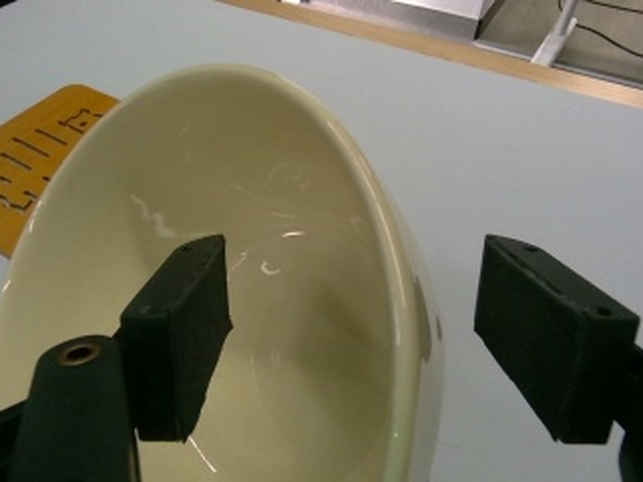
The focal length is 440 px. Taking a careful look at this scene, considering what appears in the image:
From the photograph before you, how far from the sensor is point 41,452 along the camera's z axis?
0.160ft

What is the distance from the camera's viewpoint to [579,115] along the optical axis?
328 mm

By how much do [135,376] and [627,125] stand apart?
370 millimetres

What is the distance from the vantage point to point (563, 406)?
0.072 metres

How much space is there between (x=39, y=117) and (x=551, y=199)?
0.370 m

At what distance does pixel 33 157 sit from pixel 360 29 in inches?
12.81

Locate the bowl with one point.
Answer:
(292, 231)

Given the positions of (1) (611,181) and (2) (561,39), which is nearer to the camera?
(1) (611,181)

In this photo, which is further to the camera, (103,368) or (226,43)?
(226,43)

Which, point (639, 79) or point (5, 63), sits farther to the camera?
point (639, 79)

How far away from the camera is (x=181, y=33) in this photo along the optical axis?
416mm

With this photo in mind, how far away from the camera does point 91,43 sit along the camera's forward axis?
40.6 cm

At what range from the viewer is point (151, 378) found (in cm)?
6.9

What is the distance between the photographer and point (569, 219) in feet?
0.863

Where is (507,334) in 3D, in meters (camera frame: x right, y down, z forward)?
(0.037, 0.019, 0.088)

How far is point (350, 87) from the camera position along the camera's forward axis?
353 millimetres

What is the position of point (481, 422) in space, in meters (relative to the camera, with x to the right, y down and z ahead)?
(0.070, 0.080, 0.192)
